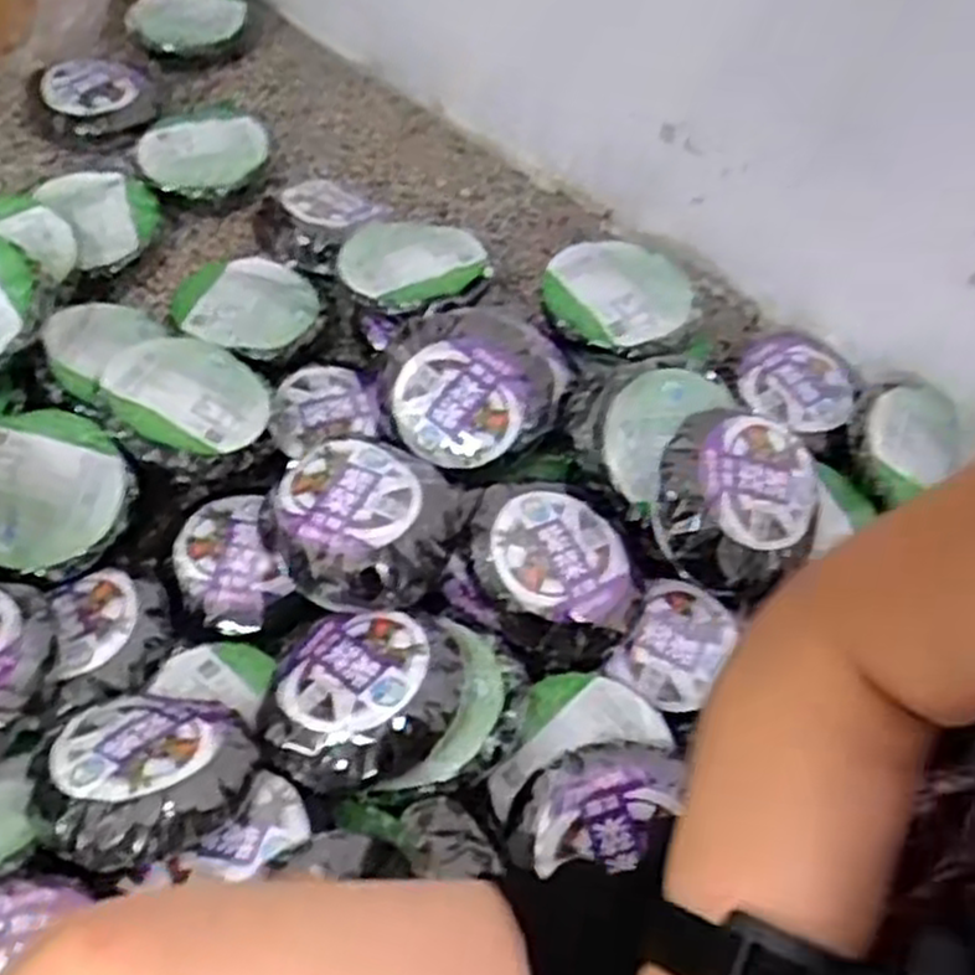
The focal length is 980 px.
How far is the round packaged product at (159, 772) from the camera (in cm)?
68.9
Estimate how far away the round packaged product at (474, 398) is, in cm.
91.1
